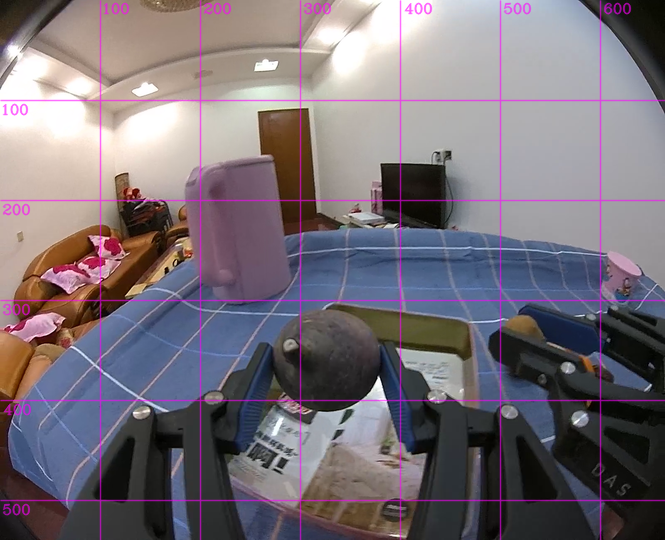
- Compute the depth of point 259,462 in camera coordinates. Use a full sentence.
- From where the picture was taken, point 259,462 is about 145 mm away.
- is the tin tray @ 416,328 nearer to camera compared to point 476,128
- Yes
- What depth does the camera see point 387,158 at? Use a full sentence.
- The range from the camera to point 387,158 is 2148 mm.
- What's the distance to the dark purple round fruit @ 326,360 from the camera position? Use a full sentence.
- In camera coordinates, the dark purple round fruit @ 326,360 has a depth of 94 mm.
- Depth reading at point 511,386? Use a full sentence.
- The scene depth at point 511,386 is 182 mm.
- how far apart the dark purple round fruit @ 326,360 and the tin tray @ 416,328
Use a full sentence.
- The tin tray @ 416,328 lies at a distance from the dark purple round fruit @ 326,360 of about 175 mm.
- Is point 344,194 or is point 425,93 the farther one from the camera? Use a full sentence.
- Between point 344,194 and point 425,93, the more distant from the lens is point 344,194.
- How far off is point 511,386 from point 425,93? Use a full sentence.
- distance from point 425,93 to point 511,386 is roughly 2018 mm
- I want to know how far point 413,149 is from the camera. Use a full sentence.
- In camera coordinates, point 413,149 has a depth of 1761 mm.
